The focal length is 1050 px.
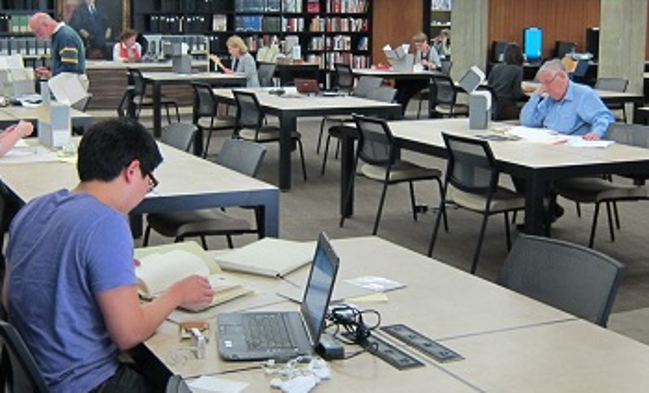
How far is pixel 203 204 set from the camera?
15.1 ft

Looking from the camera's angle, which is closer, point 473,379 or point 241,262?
point 473,379

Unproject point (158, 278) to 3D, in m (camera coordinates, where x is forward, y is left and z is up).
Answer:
(2.99, 0.47, -0.24)

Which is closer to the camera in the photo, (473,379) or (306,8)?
(473,379)

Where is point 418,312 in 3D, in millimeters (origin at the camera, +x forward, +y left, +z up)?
(2883, -259, -320)

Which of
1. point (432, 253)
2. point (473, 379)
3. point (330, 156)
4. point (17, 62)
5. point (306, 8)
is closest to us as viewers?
point (473, 379)

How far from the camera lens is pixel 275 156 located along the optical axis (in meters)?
11.0

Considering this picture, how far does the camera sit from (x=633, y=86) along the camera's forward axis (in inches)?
552

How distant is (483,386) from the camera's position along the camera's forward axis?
231 centimetres

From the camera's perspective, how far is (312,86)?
1038 cm

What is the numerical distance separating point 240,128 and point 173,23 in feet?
29.9

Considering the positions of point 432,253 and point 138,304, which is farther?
point 432,253

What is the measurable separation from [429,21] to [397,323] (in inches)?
669

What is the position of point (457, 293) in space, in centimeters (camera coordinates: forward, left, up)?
(308, -39, -29)

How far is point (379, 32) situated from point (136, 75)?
338 inches

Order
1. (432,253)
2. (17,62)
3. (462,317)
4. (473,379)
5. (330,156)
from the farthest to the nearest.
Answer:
(330,156) > (17,62) > (432,253) > (462,317) > (473,379)

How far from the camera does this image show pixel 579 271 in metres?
3.04

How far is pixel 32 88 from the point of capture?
8740mm

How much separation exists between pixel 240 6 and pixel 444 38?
387 cm

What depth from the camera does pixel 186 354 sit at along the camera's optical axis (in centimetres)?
250

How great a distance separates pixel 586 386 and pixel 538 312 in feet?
1.93

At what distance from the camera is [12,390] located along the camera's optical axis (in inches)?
105

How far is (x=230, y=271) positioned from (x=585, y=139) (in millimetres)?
3796
